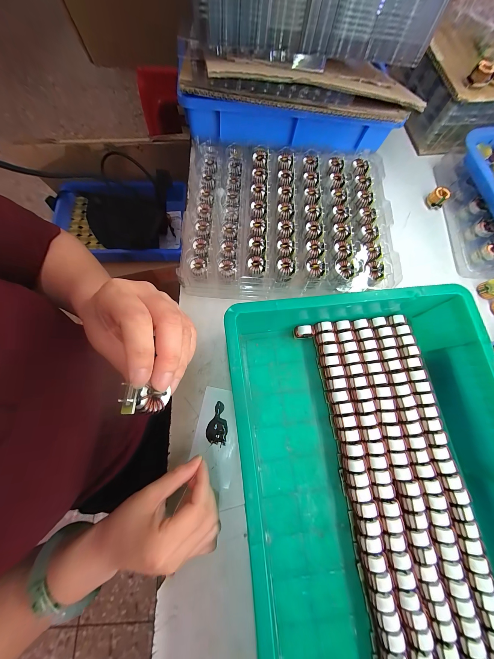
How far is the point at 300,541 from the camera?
0.249m

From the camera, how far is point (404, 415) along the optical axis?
26.7 centimetres

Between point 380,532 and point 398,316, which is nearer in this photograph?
point 380,532

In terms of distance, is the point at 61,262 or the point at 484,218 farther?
the point at 484,218

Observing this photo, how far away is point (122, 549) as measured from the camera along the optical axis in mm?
181

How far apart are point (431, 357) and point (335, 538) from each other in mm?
258

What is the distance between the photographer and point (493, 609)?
0.708ft

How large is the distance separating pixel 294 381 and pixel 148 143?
69.7 centimetres

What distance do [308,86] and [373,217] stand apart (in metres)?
0.205

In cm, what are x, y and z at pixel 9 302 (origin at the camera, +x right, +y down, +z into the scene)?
(-19.7, -2.3, 18.0)

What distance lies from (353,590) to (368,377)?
0.231 metres

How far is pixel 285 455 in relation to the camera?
27.2 cm

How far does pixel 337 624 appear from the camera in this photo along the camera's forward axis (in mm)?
228

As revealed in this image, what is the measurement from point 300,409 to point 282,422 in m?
0.029

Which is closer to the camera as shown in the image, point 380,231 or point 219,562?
point 219,562

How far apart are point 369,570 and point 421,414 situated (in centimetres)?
17.4

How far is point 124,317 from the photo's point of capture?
0.410ft

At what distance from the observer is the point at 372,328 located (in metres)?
0.297

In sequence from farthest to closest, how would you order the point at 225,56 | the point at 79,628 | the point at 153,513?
the point at 79,628 → the point at 225,56 → the point at 153,513

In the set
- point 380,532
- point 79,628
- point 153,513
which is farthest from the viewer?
point 79,628

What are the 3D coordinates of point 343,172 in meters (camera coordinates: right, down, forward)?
(0.157, -0.256, 0.354)

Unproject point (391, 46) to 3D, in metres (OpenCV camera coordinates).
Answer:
(0.202, -0.394, 0.302)

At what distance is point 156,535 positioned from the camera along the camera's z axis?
0.572 feet
